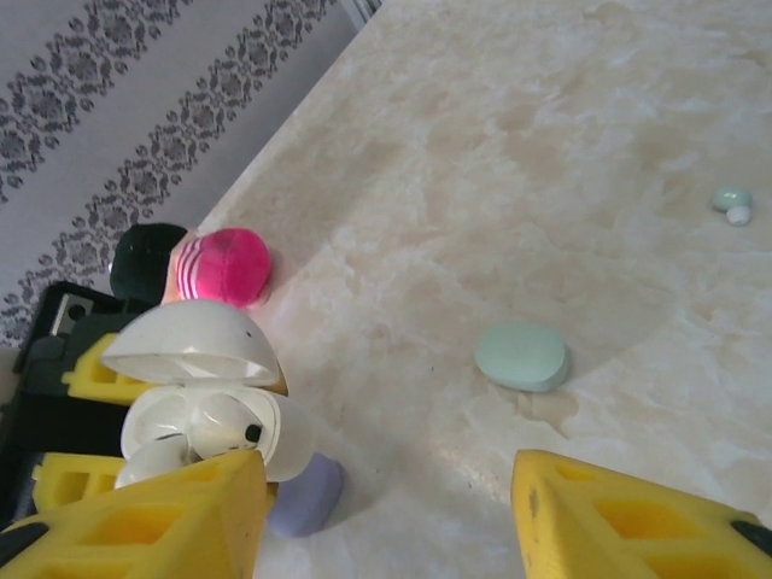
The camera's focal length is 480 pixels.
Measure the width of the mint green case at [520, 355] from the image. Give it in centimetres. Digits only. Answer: 6.0
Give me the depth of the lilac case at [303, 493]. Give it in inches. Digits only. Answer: 12.8
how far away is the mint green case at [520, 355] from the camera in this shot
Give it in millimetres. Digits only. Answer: 301
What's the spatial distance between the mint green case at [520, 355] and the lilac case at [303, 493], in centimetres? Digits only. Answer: 17.4
